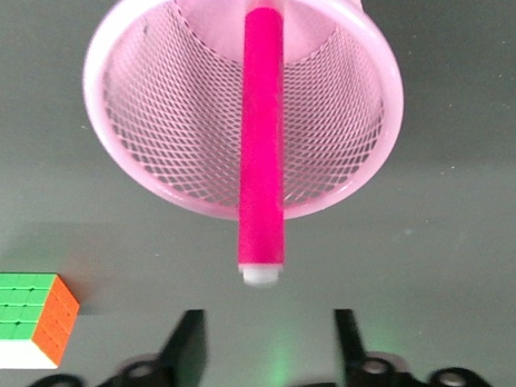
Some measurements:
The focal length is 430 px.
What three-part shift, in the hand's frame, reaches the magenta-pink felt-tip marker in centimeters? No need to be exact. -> 0 centimetres left, then 8 centimetres up, then 2 centimetres back
